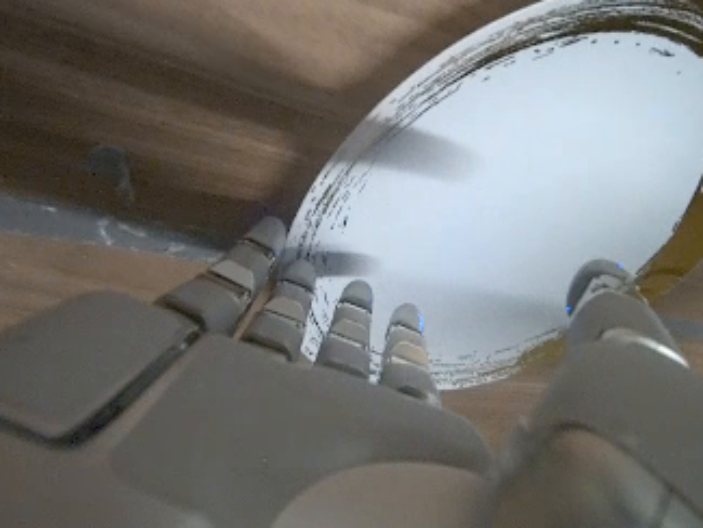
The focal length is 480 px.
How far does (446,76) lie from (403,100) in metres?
0.016

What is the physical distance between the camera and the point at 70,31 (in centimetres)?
13.9

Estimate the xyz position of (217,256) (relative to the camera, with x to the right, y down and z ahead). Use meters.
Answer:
(-0.058, -0.003, 0.214)

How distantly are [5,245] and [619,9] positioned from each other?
0.766ft

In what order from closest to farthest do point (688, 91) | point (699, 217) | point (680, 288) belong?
point (688, 91)
point (699, 217)
point (680, 288)

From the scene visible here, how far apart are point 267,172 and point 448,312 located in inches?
4.91

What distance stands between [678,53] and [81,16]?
0.203 m

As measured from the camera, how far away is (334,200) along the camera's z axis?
18.5cm

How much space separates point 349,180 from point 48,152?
0.328 ft

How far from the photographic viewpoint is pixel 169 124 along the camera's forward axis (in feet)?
0.543

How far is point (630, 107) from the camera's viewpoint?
189 mm

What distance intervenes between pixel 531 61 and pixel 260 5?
0.302 ft

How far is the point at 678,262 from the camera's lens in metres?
0.272

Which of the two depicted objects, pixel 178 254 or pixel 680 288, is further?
pixel 680 288

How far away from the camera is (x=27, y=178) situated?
16.8cm

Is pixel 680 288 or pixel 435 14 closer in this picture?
pixel 435 14

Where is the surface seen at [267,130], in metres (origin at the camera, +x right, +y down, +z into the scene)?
(-0.030, -0.045, 0.176)

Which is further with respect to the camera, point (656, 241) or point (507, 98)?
point (656, 241)

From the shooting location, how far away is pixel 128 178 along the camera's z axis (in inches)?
6.96

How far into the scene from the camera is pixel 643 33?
16.5 centimetres

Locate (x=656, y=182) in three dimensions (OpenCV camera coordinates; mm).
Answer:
(150, -37, 226)

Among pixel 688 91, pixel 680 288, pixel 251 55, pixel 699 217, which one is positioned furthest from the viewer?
pixel 680 288

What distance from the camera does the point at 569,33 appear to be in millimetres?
159
